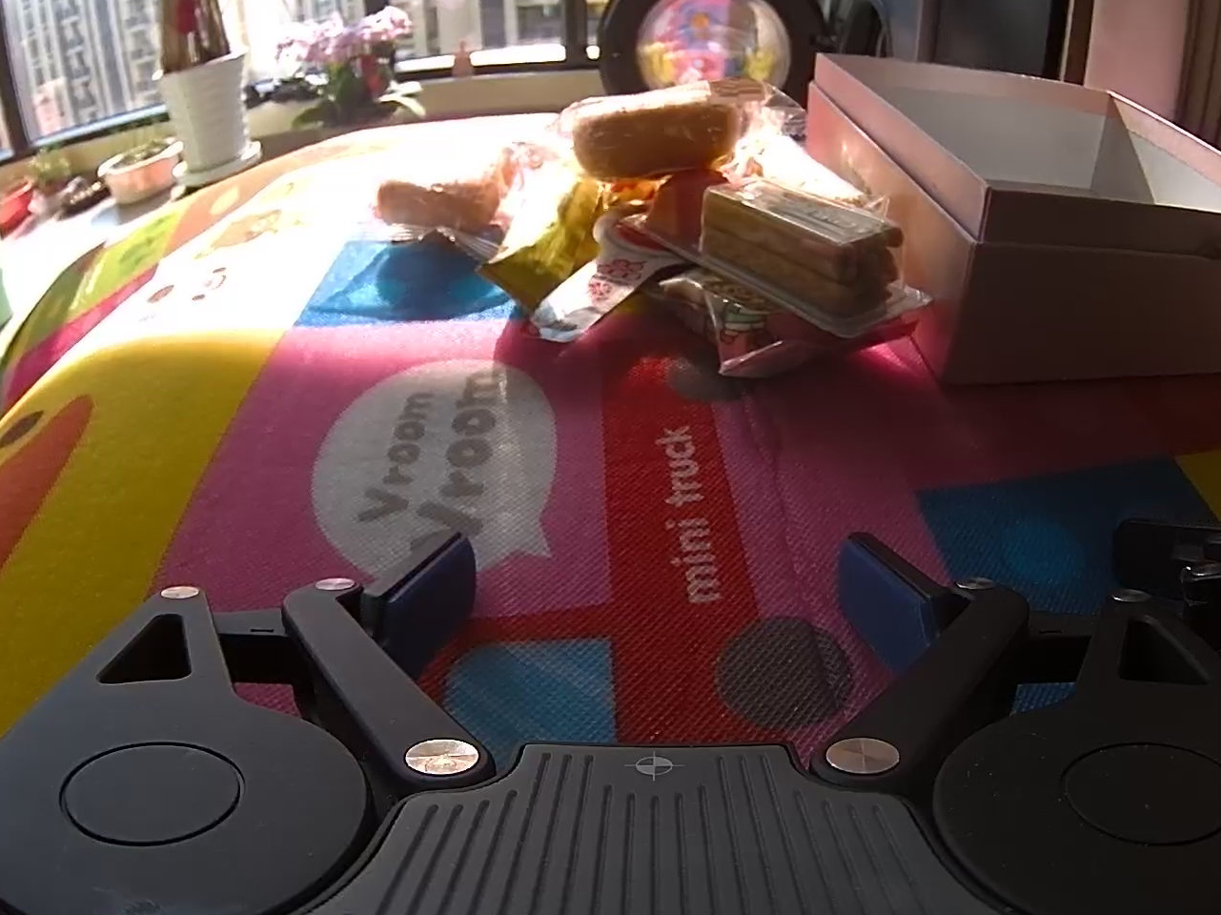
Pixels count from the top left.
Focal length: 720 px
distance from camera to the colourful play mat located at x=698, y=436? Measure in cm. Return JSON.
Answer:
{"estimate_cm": 20.7}
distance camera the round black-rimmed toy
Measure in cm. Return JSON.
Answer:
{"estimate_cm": 143.6}
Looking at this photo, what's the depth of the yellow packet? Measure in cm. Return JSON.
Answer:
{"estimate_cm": 25.7}
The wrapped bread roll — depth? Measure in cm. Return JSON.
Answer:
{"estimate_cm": 26.6}
